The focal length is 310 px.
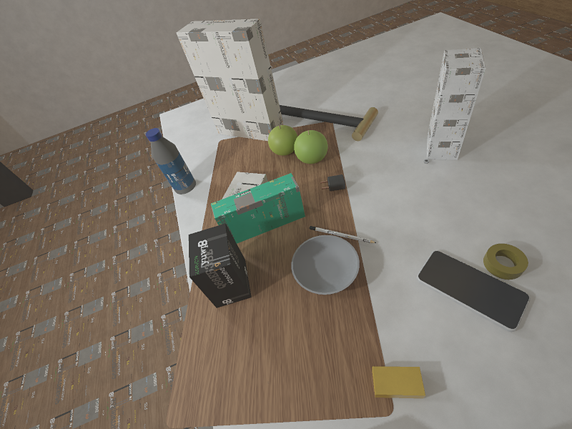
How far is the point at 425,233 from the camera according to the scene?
0.567m

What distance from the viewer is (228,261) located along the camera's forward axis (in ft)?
1.523

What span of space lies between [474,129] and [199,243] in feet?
2.177

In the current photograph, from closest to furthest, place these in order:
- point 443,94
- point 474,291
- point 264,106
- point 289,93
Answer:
1. point 474,291
2. point 443,94
3. point 264,106
4. point 289,93

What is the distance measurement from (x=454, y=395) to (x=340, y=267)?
9.37 inches

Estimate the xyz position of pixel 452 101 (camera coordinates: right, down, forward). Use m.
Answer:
(0.309, -0.210, 0.571)

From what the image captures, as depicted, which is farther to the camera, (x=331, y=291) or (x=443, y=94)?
(x=443, y=94)

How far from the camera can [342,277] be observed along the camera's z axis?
536 mm

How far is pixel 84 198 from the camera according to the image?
87.74 inches

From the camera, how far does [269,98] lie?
2.475ft

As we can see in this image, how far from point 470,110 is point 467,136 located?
0.491 feet

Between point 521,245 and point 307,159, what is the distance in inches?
17.09

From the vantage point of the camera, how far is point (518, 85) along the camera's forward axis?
2.594 feet

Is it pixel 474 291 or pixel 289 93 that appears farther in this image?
pixel 289 93

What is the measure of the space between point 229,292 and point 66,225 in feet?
6.818

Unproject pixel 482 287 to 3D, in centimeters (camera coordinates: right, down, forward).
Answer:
(30.6, 11.4, 47.8)

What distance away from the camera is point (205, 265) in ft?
1.532

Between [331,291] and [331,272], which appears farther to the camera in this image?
[331,272]

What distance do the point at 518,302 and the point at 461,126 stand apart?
33.7cm

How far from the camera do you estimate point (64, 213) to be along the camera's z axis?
2.160m

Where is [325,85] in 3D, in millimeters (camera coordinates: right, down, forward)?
(124, -404, 965)

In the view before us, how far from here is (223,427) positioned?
16.93 inches

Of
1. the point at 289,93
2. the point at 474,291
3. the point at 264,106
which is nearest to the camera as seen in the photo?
the point at 474,291
